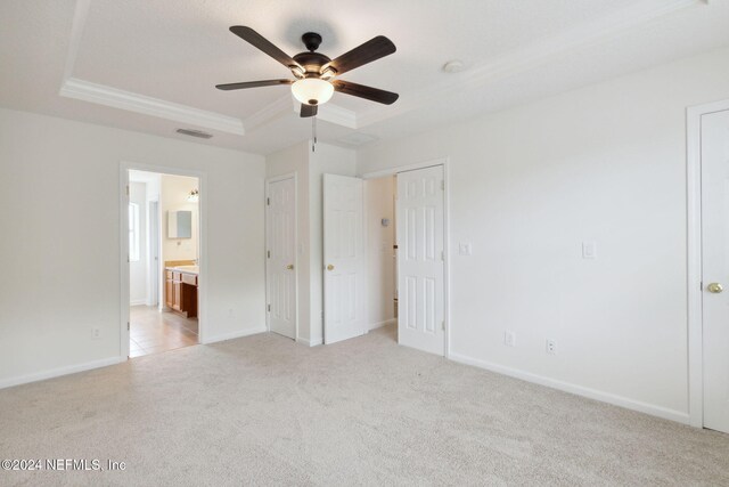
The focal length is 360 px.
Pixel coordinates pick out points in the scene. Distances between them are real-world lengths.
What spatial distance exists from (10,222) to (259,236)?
242cm

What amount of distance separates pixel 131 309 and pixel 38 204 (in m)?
3.75

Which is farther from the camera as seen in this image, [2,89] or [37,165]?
[37,165]

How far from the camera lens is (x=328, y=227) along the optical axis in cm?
436

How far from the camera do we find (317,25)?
2.21 metres

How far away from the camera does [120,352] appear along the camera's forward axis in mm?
3754

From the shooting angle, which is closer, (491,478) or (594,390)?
(491,478)

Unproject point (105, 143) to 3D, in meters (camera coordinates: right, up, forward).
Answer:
(-2.67, 1.03, 3.69)

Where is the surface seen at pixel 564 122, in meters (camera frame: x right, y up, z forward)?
(1.63, 0.98, 2.92)

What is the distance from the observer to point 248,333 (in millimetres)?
4762

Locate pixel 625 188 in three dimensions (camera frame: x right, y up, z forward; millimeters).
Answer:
(1914, 400, 2623)

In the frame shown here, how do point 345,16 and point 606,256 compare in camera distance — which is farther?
point 606,256

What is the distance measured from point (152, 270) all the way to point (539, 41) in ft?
23.7

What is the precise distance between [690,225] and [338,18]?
2.63 meters

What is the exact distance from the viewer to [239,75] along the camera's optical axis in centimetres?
285

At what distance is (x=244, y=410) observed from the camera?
265 cm

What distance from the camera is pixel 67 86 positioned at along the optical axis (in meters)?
2.91

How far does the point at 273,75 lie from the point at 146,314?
5147 millimetres

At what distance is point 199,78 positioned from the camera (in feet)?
9.49

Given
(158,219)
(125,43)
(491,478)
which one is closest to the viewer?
(491,478)

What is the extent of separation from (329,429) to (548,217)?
93.7 inches

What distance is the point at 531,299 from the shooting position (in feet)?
10.3

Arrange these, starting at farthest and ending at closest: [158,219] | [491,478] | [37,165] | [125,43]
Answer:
[158,219]
[37,165]
[125,43]
[491,478]
